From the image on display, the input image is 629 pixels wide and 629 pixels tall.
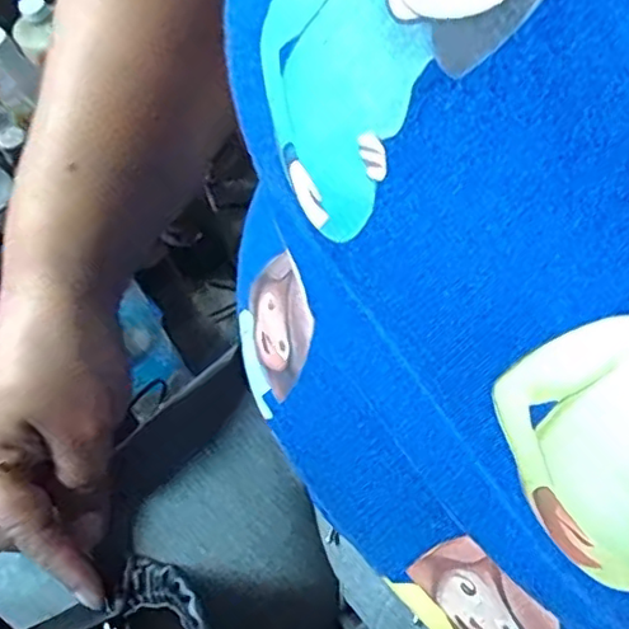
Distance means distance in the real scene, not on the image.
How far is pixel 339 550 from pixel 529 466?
0.175 metres

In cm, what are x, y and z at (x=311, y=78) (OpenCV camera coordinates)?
(0.1, -4.9, 16.8)

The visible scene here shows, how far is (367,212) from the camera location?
6.38 inches

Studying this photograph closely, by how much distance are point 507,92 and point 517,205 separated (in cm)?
2.1

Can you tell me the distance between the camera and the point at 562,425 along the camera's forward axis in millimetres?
132

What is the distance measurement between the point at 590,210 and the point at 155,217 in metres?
0.240

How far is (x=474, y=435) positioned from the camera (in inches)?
6.07

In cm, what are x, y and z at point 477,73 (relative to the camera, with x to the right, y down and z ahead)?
(3.2, -4.5, 14.5)

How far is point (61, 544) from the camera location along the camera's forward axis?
0.297 m

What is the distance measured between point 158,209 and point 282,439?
0.137m

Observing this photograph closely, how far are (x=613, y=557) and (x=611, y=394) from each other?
0.117ft

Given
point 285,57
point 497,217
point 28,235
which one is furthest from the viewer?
point 28,235

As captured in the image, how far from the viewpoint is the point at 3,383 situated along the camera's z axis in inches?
11.57

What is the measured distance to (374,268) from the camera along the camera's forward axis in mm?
164

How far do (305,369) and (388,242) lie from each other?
76 millimetres

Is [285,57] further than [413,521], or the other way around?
[413,521]

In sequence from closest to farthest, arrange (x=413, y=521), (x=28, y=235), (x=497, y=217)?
1. (x=497, y=217)
2. (x=413, y=521)
3. (x=28, y=235)

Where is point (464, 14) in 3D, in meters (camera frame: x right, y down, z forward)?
(0.029, -0.055, 0.146)

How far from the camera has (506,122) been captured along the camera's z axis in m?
0.142

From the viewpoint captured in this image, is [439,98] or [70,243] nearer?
[439,98]

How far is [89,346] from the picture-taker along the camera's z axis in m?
0.303

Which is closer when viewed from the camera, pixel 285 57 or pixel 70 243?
pixel 285 57

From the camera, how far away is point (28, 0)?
97.3 centimetres
